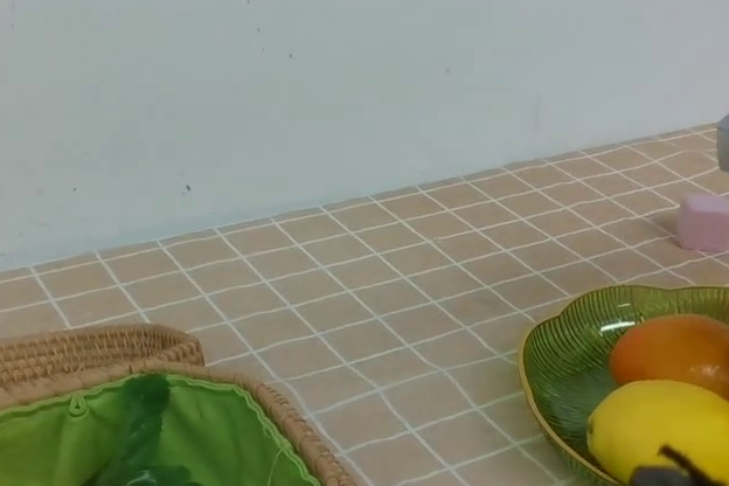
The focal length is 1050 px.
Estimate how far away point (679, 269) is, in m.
0.847
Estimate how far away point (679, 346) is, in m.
0.625
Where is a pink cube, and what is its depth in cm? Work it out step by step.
Position in the image: (702, 221)
Edges: (701, 251), (709, 194)
Span in pixels = sqrt((709 - 701)**2 + (251 - 194)**2) = 58 px
Physical span ~ 4.9 cm
Distance from the camera = focal length * physical span / span in pixels = 1050 * 4.9 / 58 = 88.7 cm
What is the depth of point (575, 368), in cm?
68.7
